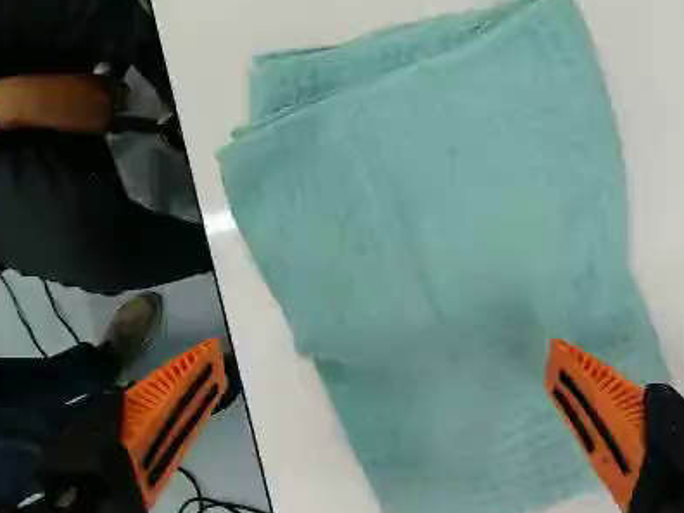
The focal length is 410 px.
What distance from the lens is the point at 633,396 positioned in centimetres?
12.6

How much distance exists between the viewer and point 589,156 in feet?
0.582

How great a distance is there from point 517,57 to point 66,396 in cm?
109.9

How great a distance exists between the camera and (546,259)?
18.6 centimetres

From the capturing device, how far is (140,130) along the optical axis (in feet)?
3.406

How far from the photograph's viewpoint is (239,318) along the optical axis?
24.1cm

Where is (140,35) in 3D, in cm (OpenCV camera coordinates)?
(-24.5, -27.1, 53.0)

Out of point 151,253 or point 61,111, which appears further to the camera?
point 151,253

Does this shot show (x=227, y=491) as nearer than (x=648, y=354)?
No

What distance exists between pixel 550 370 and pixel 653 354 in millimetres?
50

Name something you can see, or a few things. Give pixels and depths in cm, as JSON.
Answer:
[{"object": "green towel", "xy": [441, 225], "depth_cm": 19.4}]

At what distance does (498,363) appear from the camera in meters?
0.193

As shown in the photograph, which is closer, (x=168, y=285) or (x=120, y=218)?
(x=120, y=218)

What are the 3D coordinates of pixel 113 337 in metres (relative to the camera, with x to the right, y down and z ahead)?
(-0.594, 0.213, 1.139)

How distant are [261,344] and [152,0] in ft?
0.683

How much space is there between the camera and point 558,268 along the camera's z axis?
0.607 feet

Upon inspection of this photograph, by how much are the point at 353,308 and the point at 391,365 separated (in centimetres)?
3.4

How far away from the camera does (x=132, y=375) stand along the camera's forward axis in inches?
47.10
